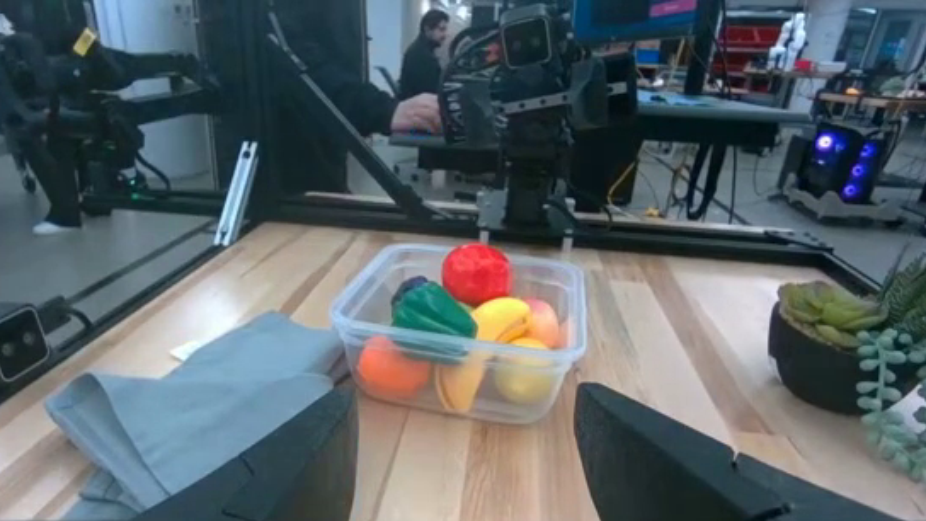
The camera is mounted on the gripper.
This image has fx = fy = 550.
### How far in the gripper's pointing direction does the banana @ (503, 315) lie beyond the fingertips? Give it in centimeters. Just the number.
27

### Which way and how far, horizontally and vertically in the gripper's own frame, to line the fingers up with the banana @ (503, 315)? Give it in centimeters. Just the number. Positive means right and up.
5, -9

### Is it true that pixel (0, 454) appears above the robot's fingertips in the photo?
no

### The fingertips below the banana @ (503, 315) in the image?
yes

